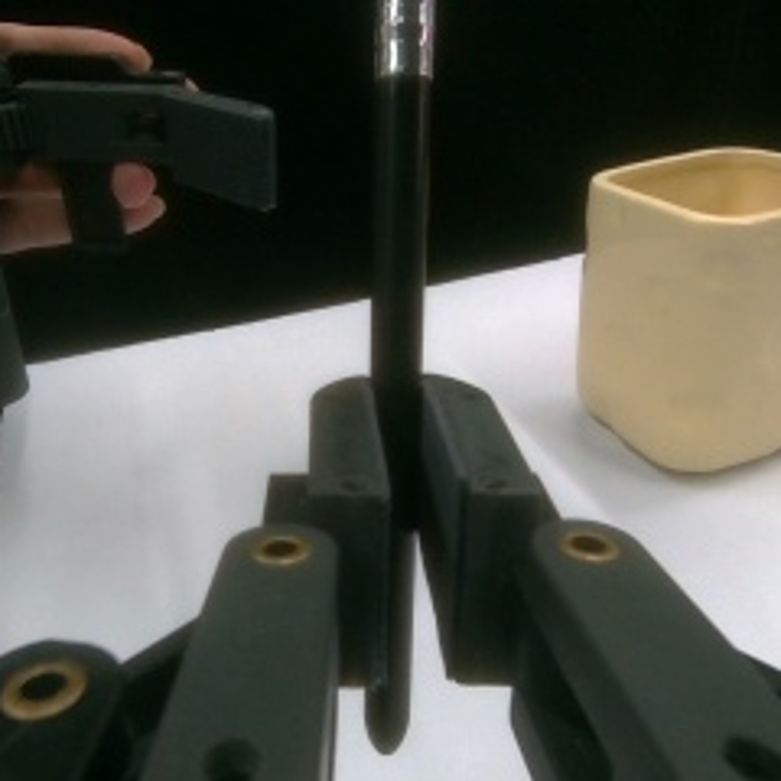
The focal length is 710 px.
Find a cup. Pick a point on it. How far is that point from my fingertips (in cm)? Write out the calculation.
Where the fingertips would meet: pixel (386, 431), depth ≈ 11.2 cm
Cup: pixel (730, 232), depth ≈ 23.3 cm
Ahead = object depth − fingertip depth = 23.3 − 11.2 = 12.1 cm
Right of the fingertips ≈ 12.3 cm
Down from the fingertips ≈ -5.9 cm
Straight-line distance = √(ahead² + right² + down²) = √(12.1² + 12.3² + (-5.9)²) = 18.2 cm
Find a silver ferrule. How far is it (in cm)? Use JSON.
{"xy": [392, 60], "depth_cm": 7.6}
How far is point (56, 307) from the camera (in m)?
0.986
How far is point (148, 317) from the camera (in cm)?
98.6
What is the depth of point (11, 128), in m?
0.203
